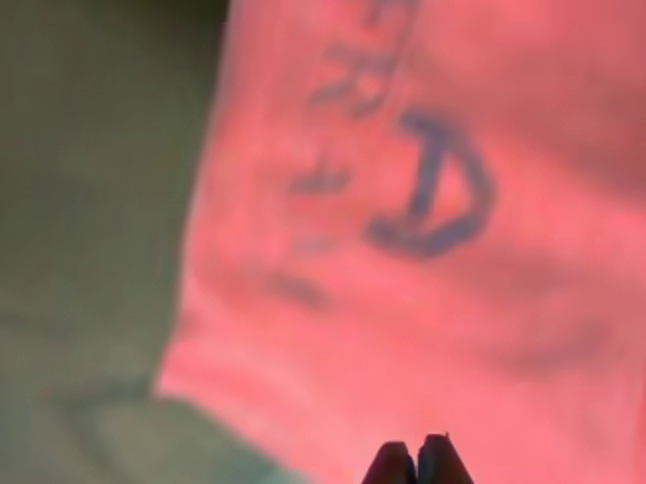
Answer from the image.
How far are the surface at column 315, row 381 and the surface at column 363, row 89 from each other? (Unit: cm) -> 10.6 centimeters
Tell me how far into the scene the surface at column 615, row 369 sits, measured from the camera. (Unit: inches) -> 7.0 inches
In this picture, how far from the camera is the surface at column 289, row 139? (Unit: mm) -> 239 millimeters
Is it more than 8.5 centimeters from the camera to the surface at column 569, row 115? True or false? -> true
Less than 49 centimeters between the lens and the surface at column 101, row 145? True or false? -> true
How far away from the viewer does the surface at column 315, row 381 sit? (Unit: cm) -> 24.0 centimeters
